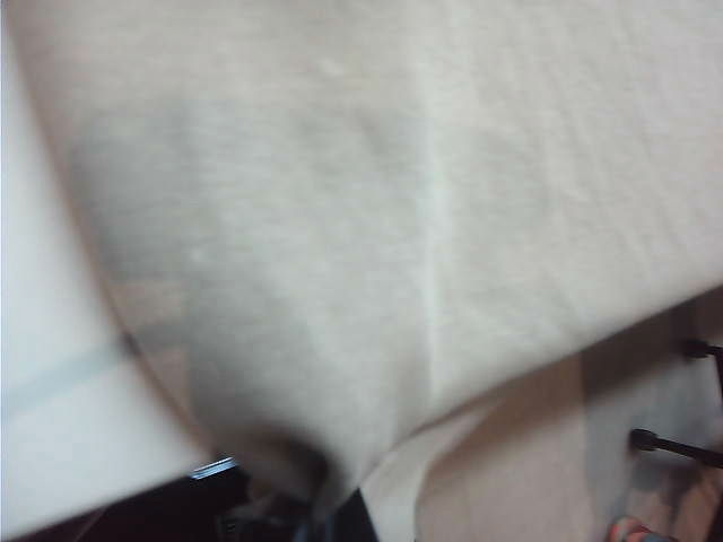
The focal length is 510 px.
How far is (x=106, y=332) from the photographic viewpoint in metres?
0.08

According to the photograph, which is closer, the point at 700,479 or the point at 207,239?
the point at 207,239

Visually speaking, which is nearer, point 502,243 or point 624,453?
point 502,243

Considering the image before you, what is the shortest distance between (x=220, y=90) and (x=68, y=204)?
3.2 centimetres

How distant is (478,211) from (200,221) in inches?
2.59

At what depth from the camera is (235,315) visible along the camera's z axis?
0.294 feet

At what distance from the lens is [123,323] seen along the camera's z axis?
82mm

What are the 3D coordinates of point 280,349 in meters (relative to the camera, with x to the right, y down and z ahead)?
(-0.016, 0.014, 0.093)

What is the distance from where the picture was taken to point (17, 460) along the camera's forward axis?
72mm

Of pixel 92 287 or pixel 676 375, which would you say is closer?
pixel 92 287

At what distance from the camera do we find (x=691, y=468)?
157.6 cm

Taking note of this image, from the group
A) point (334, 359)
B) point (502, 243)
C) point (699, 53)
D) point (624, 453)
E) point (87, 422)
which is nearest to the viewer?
point (87, 422)

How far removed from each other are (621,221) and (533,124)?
44mm

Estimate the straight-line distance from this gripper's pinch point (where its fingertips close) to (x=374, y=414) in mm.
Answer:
16

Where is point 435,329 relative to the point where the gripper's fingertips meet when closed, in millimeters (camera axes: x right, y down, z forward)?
(24, -25, 19)

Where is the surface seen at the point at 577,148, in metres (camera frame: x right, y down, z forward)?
(0.058, -0.035, 0.145)

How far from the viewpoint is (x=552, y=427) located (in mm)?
1227

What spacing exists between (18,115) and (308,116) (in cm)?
4.7

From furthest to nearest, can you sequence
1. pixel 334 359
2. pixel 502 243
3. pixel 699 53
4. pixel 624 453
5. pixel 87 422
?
1. pixel 624 453
2. pixel 699 53
3. pixel 502 243
4. pixel 334 359
5. pixel 87 422

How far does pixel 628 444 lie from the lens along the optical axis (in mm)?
1396

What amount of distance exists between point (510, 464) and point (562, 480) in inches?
7.48

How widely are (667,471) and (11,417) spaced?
178.1cm

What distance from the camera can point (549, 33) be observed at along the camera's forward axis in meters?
0.14

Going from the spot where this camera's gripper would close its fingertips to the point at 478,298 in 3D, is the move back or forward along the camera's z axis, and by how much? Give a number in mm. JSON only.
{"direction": "forward", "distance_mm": 27}

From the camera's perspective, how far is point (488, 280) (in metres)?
0.12

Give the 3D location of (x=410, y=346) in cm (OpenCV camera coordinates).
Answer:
(0.8, 1.6, 11.0)

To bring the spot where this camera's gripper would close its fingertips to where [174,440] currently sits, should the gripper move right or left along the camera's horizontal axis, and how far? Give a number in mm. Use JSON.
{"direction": "left", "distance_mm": 23}
